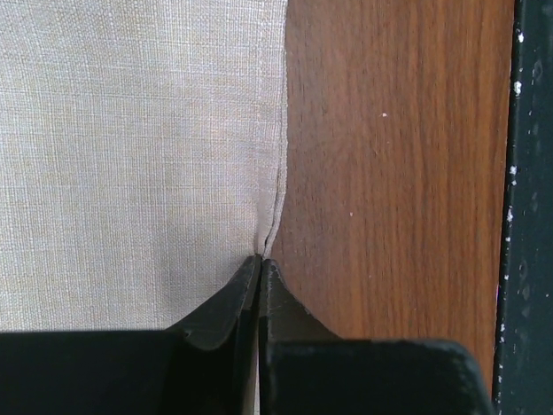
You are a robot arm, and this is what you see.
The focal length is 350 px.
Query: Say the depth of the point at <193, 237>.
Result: 14.8 centimeters
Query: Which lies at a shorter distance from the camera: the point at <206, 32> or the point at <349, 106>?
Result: the point at <206, 32>
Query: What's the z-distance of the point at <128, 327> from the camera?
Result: 15.1 centimeters
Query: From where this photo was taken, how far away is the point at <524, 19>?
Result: 16.5 centimeters
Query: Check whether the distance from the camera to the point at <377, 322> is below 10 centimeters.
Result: no
